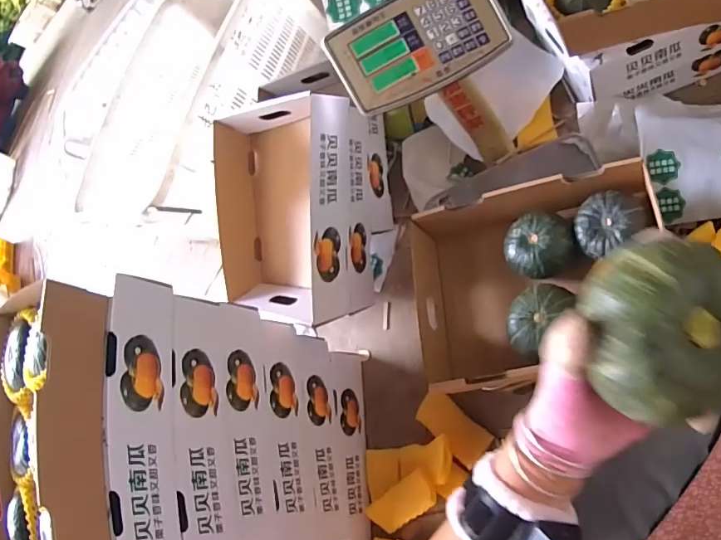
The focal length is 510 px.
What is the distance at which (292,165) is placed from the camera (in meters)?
0.921

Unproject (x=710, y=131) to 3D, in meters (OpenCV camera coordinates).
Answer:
(0.520, -0.241, 0.635)

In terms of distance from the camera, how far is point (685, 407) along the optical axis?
0.662 ft

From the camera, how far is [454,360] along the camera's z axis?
711mm

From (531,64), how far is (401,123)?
270 mm

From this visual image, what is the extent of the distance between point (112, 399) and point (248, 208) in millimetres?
528

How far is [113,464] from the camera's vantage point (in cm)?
47.2

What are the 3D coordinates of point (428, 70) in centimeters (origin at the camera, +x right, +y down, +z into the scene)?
(7.6, -26.6, 63.8)

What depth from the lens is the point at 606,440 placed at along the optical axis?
27.2cm

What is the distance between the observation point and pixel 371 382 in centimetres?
91.6

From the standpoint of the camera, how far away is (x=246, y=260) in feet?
3.209

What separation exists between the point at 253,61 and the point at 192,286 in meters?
0.584

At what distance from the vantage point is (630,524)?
31.0 cm

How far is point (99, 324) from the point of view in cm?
51.8

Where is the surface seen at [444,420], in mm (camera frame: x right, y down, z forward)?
(132, 243, 790)
